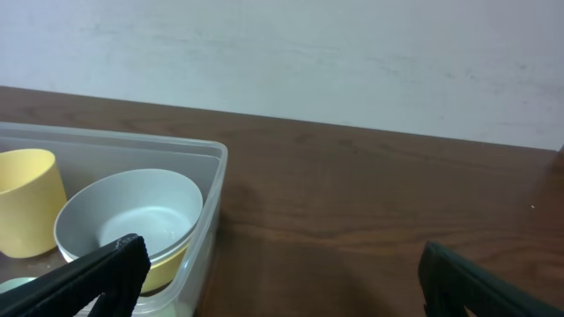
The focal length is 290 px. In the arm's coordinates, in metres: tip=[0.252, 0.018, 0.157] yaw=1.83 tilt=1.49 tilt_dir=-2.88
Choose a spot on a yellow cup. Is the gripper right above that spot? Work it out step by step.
Yellow cup: at (32, 190)
Going straight down, the gripper lands: below the image
Offset right in the image: about -0.206 m
Offset up in the image: about 0.126 m
Image right, in the arm's axes = (cos(yaw), sin(yaw)) = (cos(1.83), sin(1.83)) = (-0.256, 0.967)
Image up, in the arm's axes = (-sin(yaw), cos(yaw)) = (-0.967, -0.256)
Move = offset right * image right + offset up * image up = -0.206 * (-0.256, 0.967) + 0.126 * (-0.967, -0.256) = (-0.069, -0.231) m
New position = tip + move = (0.252, 0.018) + (-0.069, -0.231) = (0.183, -0.213) m
Length of the move = sqrt((-0.069)^2 + (-0.231)^2) = 0.241 m
Lined up (within 0.02 m)? 0.241 >= 0.02, so no
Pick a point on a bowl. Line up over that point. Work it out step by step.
Bowl: at (142, 202)
Going straight down, the gripper lands: below the image
Offset right in the image: about -0.144 m
Offset up in the image: about 0.176 m
Image right, in the arm's axes = (cos(yaw), sin(yaw)) = (cos(1.83), sin(1.83)) = (-0.256, 0.967)
Image up, in the arm's axes = (-sin(yaw), cos(yaw)) = (-0.967, -0.256)
Move = offset right * image right + offset up * image up = -0.144 * (-0.256, 0.967) + 0.176 * (-0.967, -0.256) = (-0.133, -0.184) m
New position = tip + move = (0.252, 0.018) + (-0.133, -0.184) = (0.119, -0.166) m
Length of the move = sqrt((-0.133)^2 + (-0.184)^2) = 0.227 m
Already lined up (within 0.02 m)? 0.227 >= 0.02, so no
